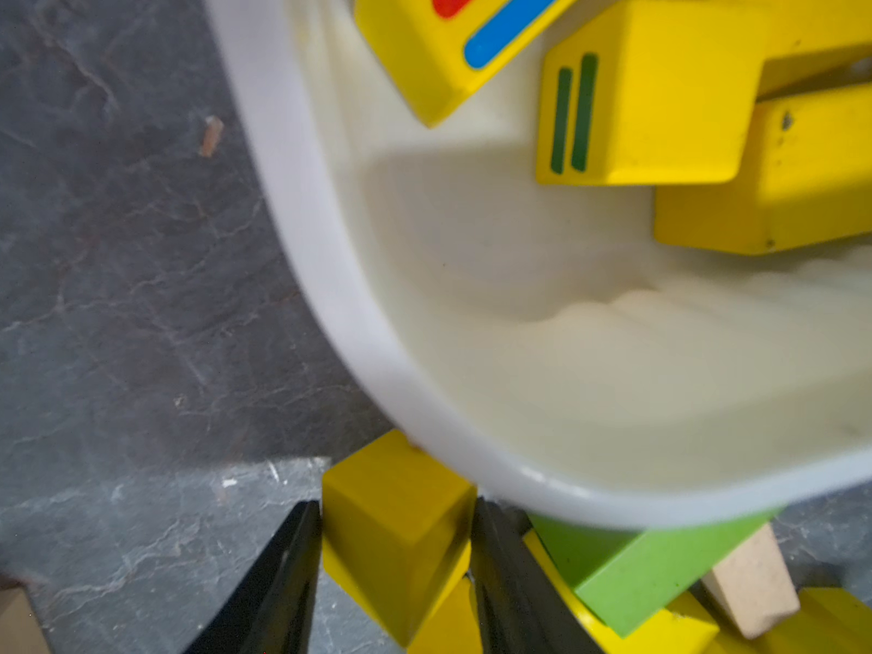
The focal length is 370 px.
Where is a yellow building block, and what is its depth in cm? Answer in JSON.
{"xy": [393, 509], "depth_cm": 8.3}
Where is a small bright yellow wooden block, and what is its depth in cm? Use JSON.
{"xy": [680, 630], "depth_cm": 13.0}
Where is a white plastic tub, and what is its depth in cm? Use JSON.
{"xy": [636, 382], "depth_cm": 6.5}
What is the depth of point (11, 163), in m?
0.082
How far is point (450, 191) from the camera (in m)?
0.092
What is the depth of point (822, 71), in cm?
8.3
